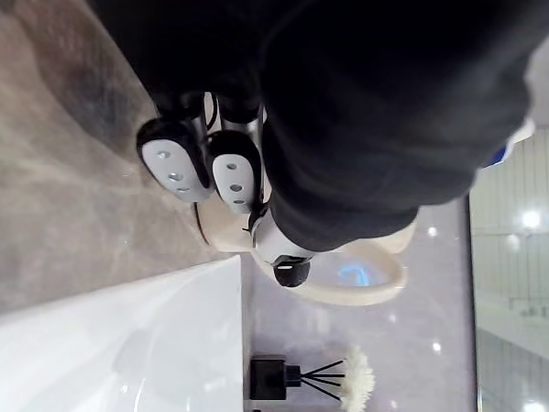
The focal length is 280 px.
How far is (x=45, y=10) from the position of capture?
8.1cm

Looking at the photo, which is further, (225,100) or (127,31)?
(225,100)

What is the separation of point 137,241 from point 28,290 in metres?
0.04

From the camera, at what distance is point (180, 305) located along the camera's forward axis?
238 mm

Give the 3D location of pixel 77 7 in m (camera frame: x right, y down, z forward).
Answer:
(-0.062, -0.062, 0.090)

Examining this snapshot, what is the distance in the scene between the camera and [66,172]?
3.40 inches

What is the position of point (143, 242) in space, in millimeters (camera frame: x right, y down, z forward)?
(-59, 17, 126)

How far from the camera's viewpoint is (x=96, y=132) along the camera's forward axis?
0.320 feet

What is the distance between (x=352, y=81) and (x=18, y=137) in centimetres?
8.5

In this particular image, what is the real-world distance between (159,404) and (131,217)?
7.81 inches

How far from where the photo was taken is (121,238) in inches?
4.37

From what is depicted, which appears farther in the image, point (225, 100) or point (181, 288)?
point (181, 288)

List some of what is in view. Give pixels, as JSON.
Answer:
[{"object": "black reed diffuser", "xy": [273, 379]}, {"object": "cream container", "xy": [369, 278]}]

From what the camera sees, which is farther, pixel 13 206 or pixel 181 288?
pixel 181 288

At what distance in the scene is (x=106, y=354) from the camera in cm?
20.3

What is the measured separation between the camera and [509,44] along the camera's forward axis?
0.04m

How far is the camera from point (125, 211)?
113mm

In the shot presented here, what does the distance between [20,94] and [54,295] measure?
5.8cm
